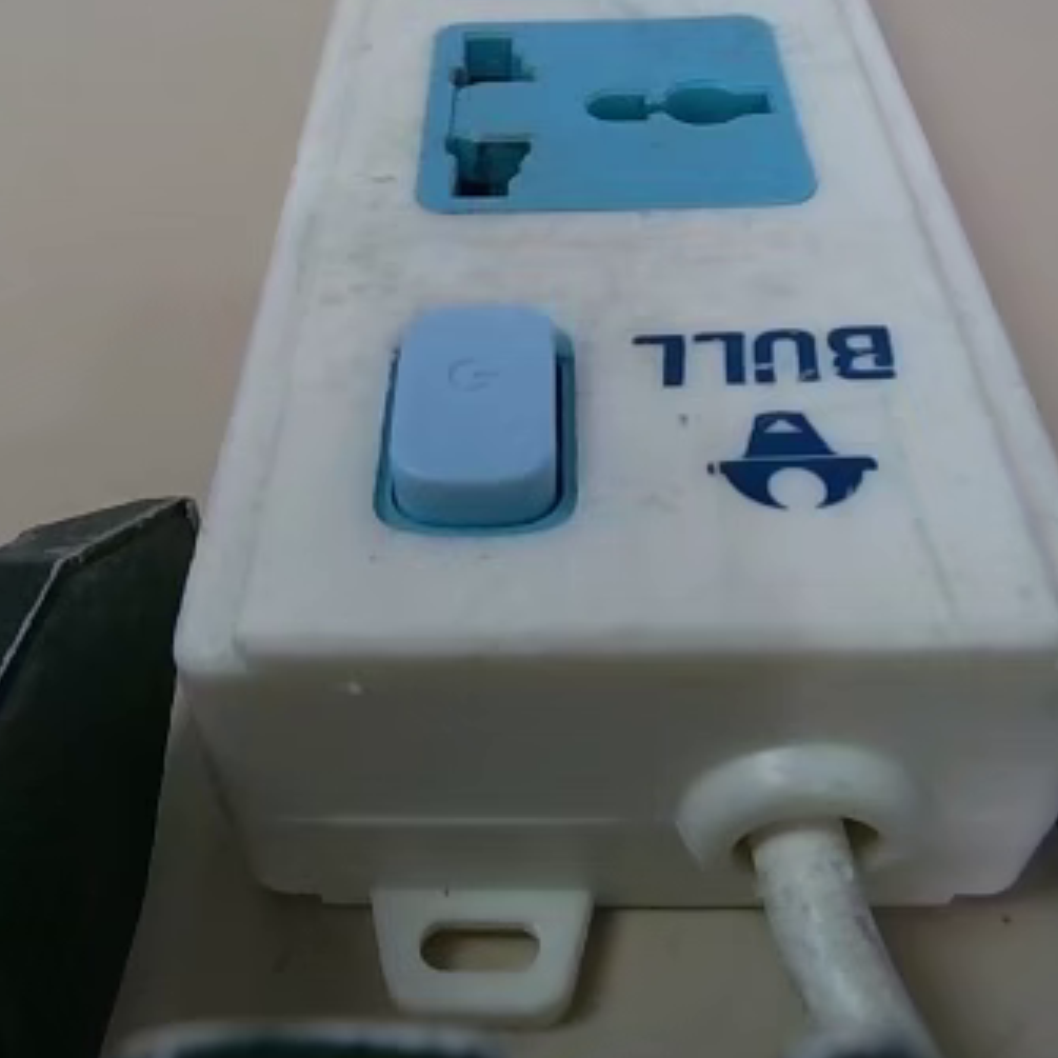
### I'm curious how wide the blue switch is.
1.0 cm

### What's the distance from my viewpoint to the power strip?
7.4 cm

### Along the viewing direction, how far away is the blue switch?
7.6 cm

